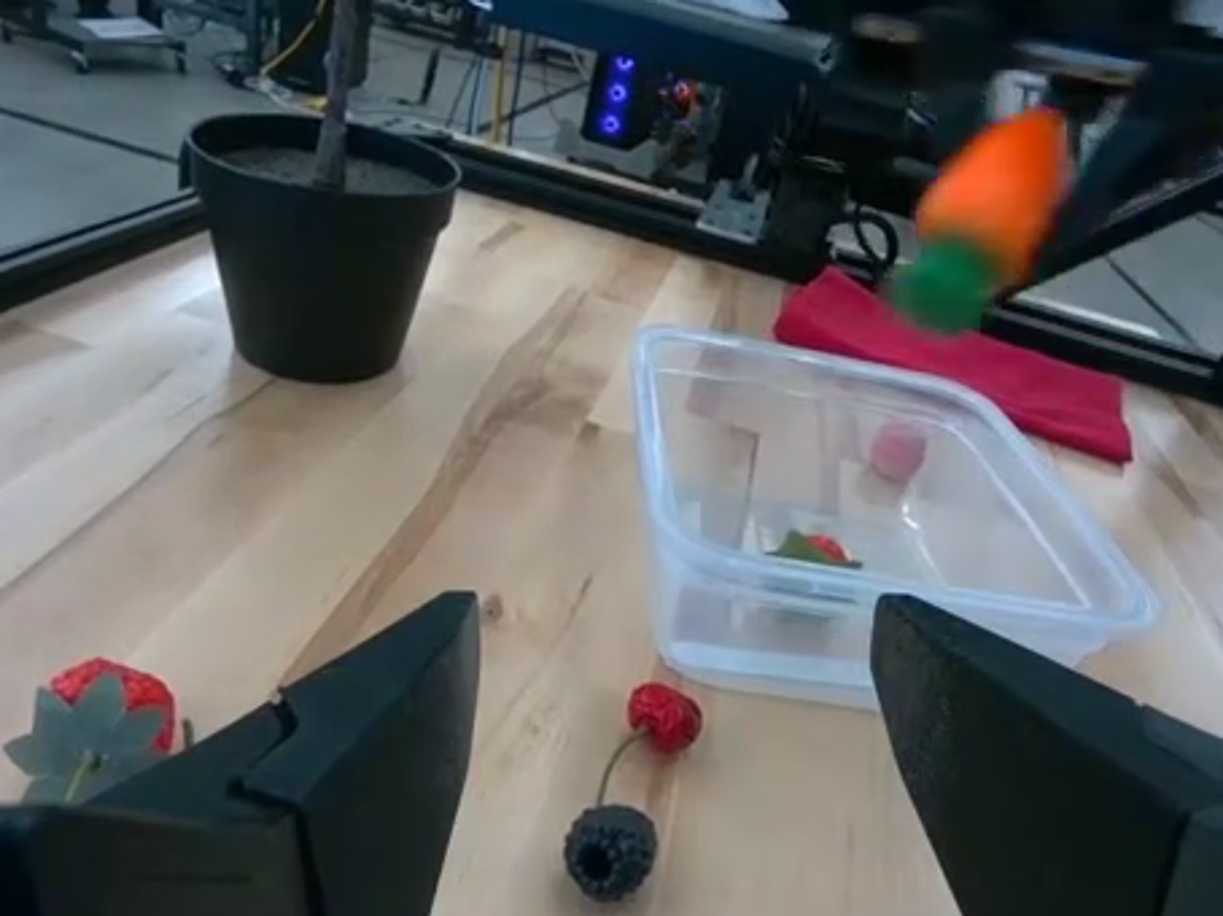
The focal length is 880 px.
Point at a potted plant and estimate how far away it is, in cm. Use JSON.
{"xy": [327, 241], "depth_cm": 36.7}
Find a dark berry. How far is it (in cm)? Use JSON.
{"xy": [607, 847], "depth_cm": 22.7}
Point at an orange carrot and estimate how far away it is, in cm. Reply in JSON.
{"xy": [989, 200], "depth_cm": 26.1}
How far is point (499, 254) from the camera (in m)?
0.589
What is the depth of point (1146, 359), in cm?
68.6
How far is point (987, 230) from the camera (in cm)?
26.0
